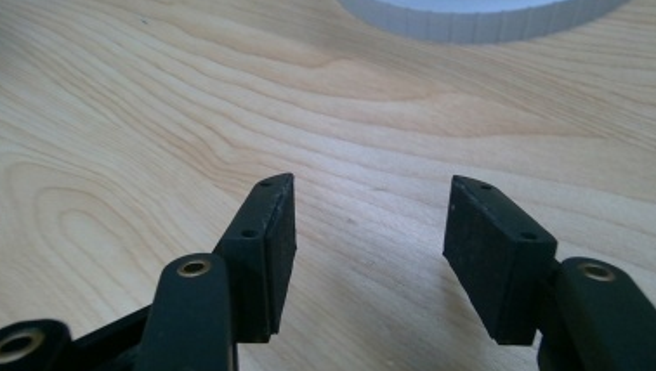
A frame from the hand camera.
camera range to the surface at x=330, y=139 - 0.153 m.
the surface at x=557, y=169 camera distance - 0.125 m.
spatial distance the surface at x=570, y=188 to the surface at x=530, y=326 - 0.067 m.
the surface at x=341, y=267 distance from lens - 0.122 m.
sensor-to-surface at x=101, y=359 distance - 0.063 m.
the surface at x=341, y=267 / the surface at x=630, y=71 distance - 0.134 m.
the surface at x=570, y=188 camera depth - 0.121 m.
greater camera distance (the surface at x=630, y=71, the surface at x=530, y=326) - The surface at x=630, y=71.
